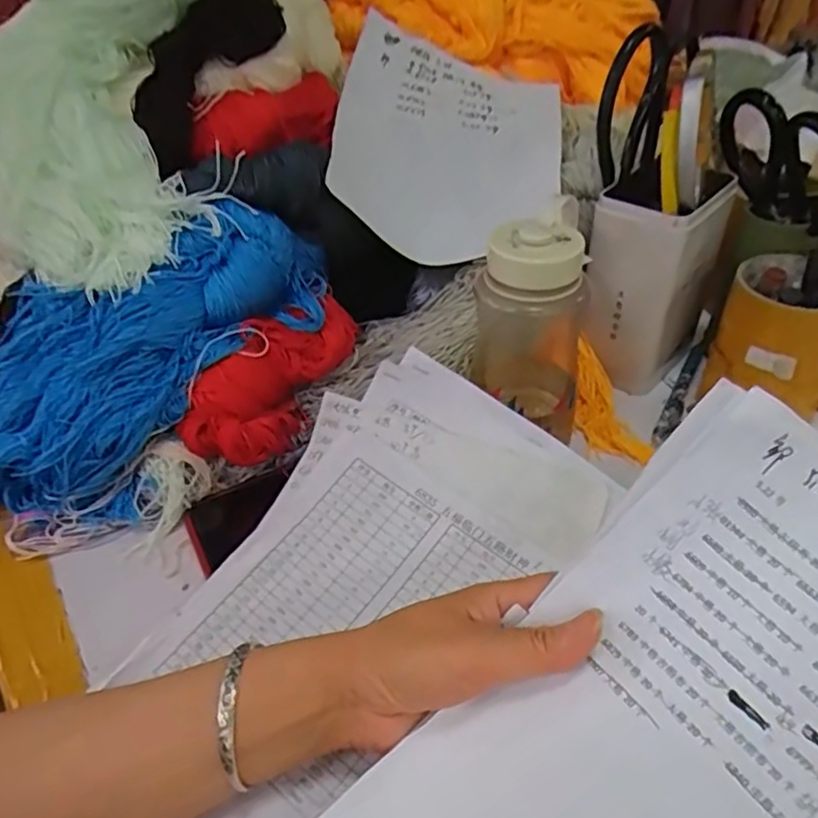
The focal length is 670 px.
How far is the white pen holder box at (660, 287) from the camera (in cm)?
56.5
